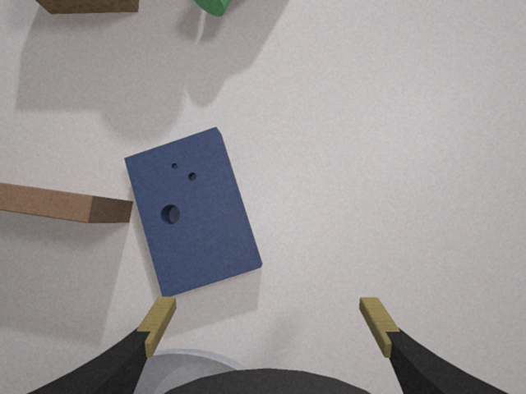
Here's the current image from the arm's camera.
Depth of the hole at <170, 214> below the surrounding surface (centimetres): 1.5
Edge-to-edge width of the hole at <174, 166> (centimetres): 0.4
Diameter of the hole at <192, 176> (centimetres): 0.6
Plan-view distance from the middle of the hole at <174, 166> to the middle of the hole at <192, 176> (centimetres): 1.5
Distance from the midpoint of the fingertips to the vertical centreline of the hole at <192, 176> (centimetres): 8.8
